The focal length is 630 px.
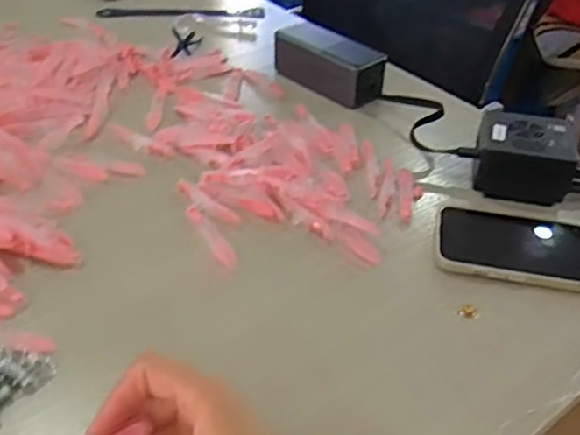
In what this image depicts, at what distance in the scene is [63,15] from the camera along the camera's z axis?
0.847 meters

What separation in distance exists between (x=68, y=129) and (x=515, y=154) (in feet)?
1.339

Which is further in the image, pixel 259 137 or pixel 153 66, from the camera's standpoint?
pixel 153 66

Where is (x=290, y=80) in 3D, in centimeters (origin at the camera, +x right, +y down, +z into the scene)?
(0.0, -15.2, 70.1)

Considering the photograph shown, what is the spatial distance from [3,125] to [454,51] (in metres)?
1.319

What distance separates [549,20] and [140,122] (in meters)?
1.184

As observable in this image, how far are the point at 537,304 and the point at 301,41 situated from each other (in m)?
0.373

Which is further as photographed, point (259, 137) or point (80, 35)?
point (80, 35)

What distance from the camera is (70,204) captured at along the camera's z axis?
0.520 metres

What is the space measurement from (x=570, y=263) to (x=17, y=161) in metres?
0.462

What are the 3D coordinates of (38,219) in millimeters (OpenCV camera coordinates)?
(-200, 1, 500)

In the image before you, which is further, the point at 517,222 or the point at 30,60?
the point at 30,60

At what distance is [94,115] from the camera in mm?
629

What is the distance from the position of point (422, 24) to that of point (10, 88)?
1317 mm

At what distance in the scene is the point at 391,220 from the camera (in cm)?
51.4

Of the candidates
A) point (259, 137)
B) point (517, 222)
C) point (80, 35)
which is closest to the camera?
point (517, 222)

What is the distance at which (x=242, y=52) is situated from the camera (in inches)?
29.91

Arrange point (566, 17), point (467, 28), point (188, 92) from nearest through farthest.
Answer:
1. point (188, 92)
2. point (566, 17)
3. point (467, 28)

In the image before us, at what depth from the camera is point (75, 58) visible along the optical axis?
2.297 feet

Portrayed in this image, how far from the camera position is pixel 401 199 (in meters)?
0.528

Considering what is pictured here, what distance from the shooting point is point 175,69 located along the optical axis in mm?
703

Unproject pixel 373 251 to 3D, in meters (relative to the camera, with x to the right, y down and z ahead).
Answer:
(0.064, 0.026, 0.484)

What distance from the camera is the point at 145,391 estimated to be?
0.947 ft
